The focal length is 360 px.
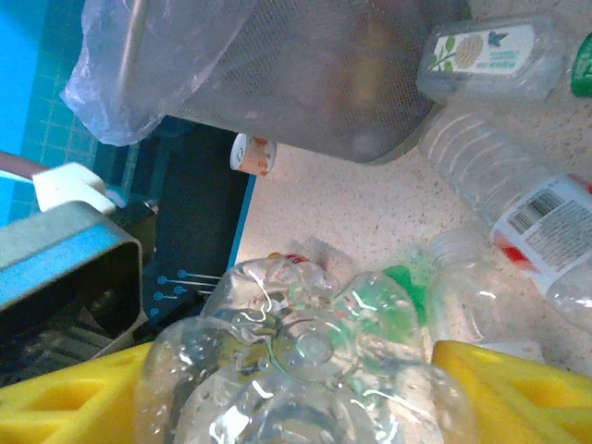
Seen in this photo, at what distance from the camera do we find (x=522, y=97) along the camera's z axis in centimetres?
25.3

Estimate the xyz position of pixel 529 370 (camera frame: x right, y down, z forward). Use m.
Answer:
(0.047, 0.029, 0.072)

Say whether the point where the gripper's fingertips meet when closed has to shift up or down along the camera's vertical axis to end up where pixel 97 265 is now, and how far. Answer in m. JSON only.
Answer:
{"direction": "up", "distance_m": 0.024}

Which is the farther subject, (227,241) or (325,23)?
(227,241)

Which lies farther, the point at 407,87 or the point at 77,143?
the point at 77,143

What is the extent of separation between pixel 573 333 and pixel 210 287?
27.58 inches

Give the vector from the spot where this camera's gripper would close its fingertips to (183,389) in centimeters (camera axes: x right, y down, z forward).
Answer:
(-2.5, 0.0, -1.7)

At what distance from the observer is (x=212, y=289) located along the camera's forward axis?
82.2cm

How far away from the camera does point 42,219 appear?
91mm

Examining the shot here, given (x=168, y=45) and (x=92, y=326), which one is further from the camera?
(x=168, y=45)

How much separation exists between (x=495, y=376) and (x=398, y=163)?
348 mm

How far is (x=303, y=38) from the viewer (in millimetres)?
252

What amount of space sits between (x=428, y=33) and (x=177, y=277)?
0.661m

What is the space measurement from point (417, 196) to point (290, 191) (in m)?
0.273

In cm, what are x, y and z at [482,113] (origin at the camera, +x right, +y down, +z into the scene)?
(13.4, -8.2, 26.1)

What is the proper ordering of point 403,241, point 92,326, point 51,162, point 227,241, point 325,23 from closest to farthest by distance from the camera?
point 92,326, point 325,23, point 403,241, point 51,162, point 227,241

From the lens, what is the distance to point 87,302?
101 mm

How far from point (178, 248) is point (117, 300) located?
0.687m

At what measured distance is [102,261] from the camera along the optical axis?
0.094 meters

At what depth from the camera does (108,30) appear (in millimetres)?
211

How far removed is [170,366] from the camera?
7.8cm

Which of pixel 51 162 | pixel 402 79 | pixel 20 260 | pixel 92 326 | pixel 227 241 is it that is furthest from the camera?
pixel 227 241

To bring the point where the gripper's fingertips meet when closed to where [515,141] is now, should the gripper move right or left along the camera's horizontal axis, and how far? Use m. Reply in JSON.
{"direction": "right", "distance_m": 0.140}

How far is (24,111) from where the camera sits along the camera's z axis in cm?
60.4

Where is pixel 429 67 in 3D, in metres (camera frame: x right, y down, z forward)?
(0.107, -0.127, 0.290)

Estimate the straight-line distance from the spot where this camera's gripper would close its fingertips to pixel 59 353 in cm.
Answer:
7.0
